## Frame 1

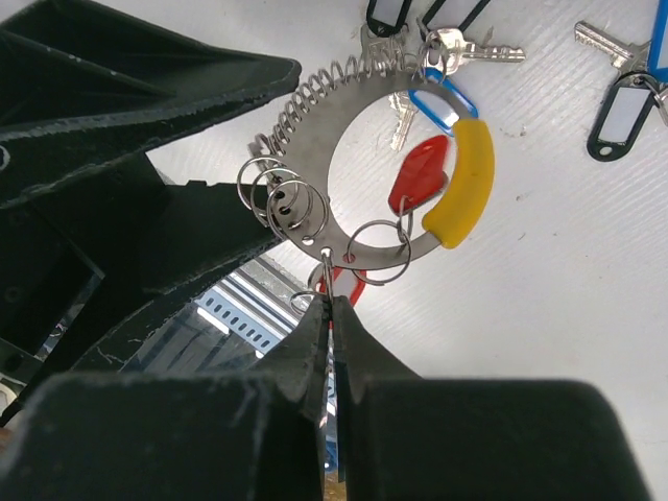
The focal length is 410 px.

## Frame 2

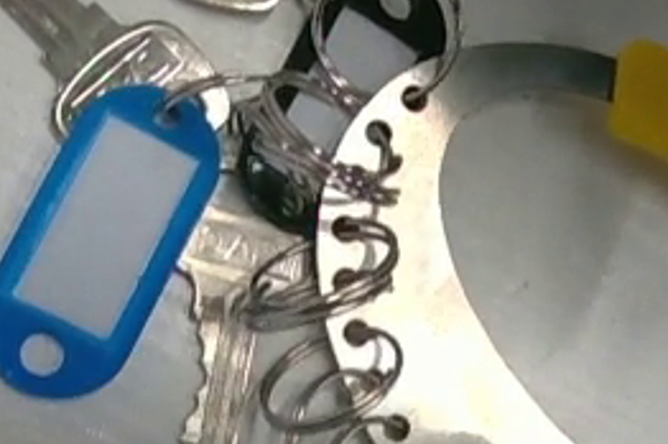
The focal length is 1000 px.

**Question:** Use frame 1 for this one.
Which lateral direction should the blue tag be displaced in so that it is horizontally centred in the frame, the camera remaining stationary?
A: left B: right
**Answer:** A: left

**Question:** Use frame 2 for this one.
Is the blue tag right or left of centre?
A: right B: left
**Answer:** B: left

